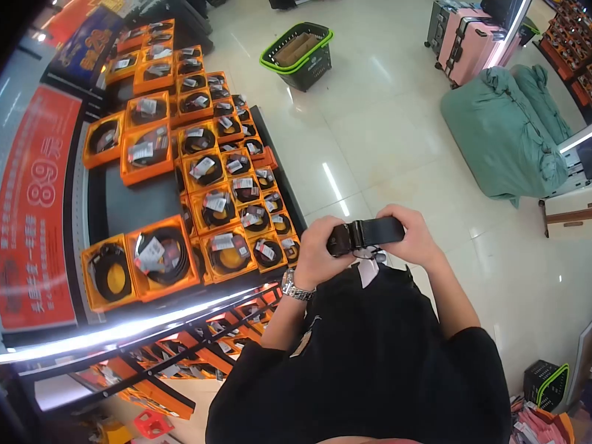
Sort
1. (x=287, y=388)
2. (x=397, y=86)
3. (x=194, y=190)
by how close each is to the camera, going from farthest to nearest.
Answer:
(x=397, y=86), (x=194, y=190), (x=287, y=388)

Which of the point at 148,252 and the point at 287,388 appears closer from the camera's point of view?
the point at 148,252

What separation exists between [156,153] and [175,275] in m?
0.330

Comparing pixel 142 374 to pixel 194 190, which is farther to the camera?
pixel 194 190

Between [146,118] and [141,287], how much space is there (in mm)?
505

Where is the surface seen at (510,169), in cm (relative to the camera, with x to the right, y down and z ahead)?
(126.7, -34.1, 87.9)

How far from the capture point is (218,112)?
3.782ft

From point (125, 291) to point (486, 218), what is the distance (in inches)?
74.29

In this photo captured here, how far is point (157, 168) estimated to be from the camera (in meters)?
0.499

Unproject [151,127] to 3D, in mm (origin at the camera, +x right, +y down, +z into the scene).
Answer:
(-421, -274, 521)

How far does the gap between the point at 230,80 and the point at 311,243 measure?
2.467 m

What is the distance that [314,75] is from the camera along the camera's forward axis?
1.556 metres

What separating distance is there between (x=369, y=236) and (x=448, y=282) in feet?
0.511

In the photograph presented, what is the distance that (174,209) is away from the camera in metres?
0.520

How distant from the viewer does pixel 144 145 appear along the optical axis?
0.492 meters

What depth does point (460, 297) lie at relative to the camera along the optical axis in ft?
0.956

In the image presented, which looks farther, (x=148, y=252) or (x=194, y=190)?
(x=194, y=190)

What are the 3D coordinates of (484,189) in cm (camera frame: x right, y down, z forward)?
(125.7, -24.1, 113.7)

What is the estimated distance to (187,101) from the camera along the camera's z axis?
33.17 inches

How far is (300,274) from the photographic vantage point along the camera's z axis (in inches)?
14.17

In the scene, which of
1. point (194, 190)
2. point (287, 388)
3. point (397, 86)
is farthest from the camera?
point (397, 86)

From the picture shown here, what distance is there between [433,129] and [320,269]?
1.592 meters

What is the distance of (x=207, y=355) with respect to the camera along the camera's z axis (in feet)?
2.121
